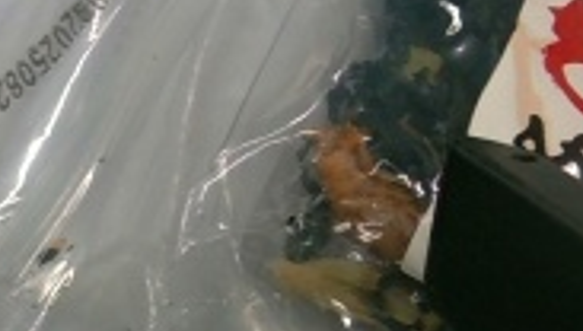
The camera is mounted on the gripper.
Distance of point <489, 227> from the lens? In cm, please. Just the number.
9.3
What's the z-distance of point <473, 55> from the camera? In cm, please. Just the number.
12.9
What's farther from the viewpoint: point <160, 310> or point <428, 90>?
point <428, 90>
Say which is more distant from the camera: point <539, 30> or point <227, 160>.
point <539, 30>
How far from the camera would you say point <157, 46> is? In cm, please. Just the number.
11.4
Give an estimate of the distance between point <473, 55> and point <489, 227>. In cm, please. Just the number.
4.6
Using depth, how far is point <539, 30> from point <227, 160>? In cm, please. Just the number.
6.5
